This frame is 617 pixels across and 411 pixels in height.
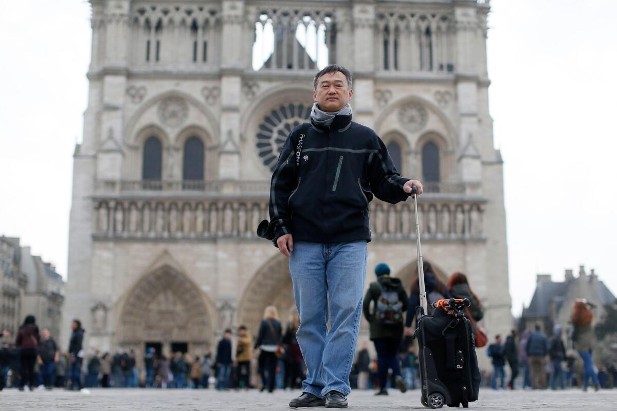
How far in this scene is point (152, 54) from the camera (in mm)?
28562

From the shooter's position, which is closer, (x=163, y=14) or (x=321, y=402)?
(x=321, y=402)

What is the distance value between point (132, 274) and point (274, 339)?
14.9 meters

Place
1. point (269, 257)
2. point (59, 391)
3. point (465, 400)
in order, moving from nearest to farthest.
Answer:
1. point (465, 400)
2. point (59, 391)
3. point (269, 257)

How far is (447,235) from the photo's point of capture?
27.2 metres

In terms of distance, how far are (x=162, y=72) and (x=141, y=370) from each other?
9979mm

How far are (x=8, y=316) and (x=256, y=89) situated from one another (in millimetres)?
23526

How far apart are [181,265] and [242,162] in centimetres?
425

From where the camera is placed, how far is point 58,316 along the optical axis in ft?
180

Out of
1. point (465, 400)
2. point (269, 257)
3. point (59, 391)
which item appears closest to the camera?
point (465, 400)

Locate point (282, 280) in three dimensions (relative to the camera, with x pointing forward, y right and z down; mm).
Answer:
(27438, -875, 2489)

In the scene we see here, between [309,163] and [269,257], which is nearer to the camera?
[309,163]

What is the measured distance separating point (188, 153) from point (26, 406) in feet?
77.7

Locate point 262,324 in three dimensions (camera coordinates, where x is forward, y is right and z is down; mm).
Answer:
(12469, -691, 1795)

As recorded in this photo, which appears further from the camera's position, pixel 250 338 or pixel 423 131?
pixel 423 131

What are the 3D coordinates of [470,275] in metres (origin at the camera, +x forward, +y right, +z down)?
(26.88, 5.25, 2.27)

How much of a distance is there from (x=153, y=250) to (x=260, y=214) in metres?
3.63

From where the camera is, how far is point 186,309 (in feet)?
88.6

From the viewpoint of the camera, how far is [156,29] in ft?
94.8

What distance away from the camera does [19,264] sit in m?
49.1

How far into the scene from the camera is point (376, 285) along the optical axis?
9.54 metres

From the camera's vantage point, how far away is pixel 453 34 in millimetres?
29188

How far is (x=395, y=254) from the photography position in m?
27.0
